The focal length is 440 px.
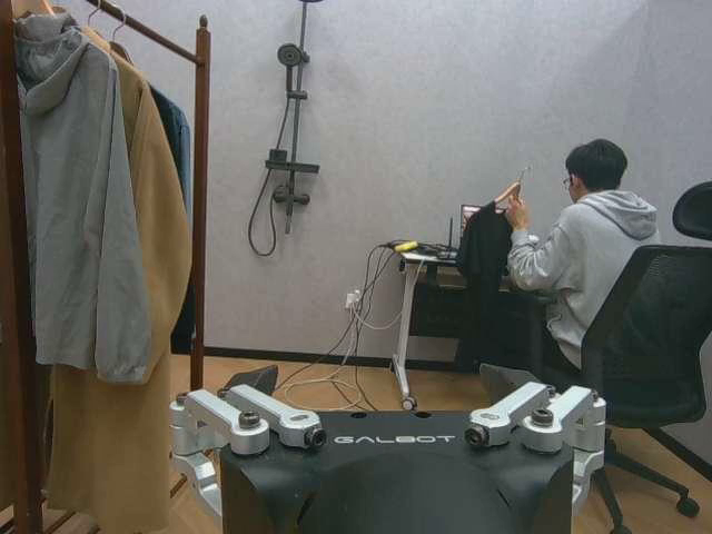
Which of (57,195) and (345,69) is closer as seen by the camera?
(57,195)

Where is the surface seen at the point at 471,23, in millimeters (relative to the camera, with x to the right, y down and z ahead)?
(583, -1295, 2258)

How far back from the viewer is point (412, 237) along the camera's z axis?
2460 millimetres

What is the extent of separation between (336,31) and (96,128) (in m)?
1.758

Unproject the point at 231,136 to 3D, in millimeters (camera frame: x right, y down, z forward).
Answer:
(-667, -724, 2306)

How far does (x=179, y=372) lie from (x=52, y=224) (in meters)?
1.617

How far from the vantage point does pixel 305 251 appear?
244.3 centimetres

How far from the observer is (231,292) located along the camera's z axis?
2.465 metres

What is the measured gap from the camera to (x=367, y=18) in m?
2.228

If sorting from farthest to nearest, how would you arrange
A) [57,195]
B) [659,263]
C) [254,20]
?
[254,20]
[659,263]
[57,195]

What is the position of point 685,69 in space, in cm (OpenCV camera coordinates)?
(151.5, -94.6, 201.7)

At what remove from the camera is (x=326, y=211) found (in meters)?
2.407

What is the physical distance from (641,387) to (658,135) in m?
1.398

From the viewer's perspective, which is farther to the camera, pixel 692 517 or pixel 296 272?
pixel 296 272

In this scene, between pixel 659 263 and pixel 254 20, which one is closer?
pixel 659 263

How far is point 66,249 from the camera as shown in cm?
84.6

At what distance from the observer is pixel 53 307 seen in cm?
85.0

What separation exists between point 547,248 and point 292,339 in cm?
153.3

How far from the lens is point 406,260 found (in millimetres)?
1976

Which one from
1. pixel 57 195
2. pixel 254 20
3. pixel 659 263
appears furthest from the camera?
pixel 254 20

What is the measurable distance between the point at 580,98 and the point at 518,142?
40.1cm

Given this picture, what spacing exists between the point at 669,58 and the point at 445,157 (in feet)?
3.774

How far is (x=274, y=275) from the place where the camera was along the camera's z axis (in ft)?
8.065
